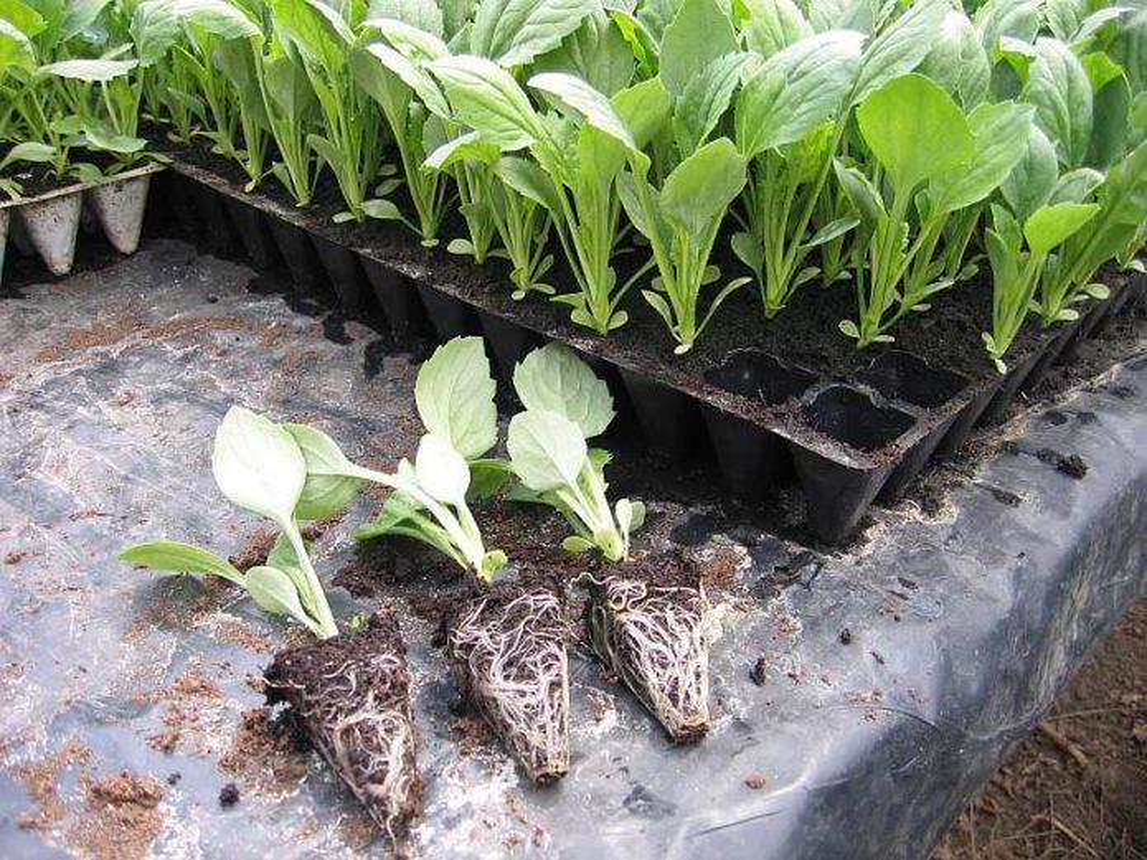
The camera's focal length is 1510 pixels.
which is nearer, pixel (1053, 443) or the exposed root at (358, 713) the exposed root at (358, 713)
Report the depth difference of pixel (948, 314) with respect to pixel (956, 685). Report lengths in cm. 9.5 cm
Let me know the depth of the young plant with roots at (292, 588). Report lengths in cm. 38.8 cm
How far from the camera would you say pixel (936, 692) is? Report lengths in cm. 39.1 cm
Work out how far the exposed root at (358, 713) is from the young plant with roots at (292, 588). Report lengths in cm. 4.9 cm
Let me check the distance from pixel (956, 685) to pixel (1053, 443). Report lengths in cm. 12.0 cm
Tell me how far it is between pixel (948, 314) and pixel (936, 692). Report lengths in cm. 14.7 cm
